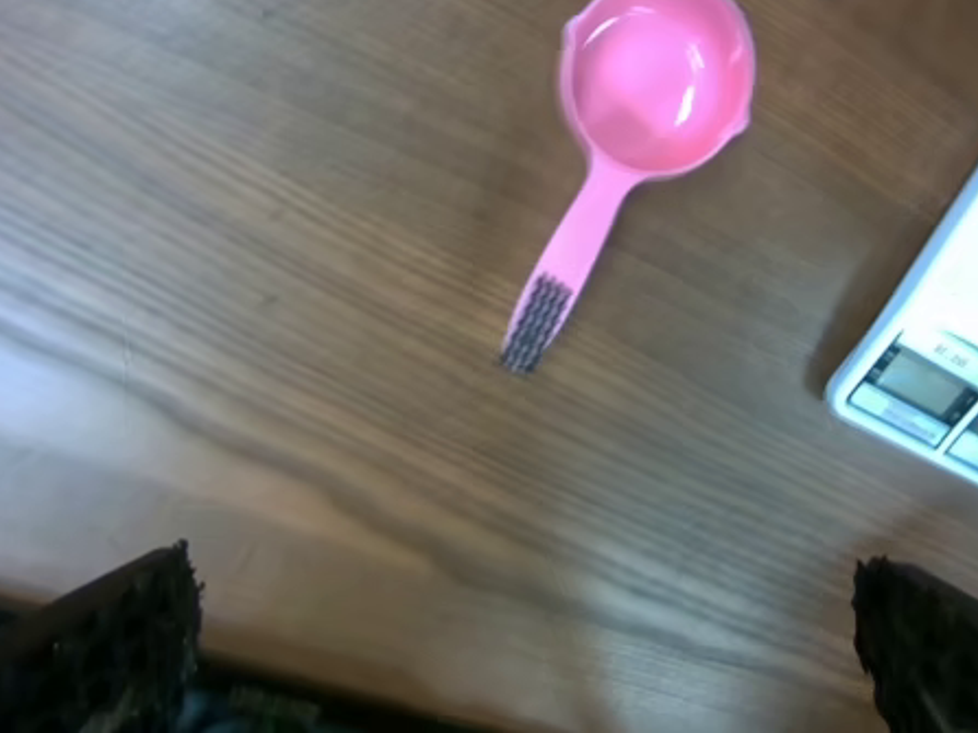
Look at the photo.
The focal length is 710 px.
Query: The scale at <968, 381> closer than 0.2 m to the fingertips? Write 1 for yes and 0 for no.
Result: 0
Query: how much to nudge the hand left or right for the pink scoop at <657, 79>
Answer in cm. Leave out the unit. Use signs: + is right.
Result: 4.7
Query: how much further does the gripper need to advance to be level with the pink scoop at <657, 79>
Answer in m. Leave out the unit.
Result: 0.239
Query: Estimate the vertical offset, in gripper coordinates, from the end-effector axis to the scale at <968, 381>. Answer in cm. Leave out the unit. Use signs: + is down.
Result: 10.1
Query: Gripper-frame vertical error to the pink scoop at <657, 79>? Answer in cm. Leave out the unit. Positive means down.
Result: -4.0
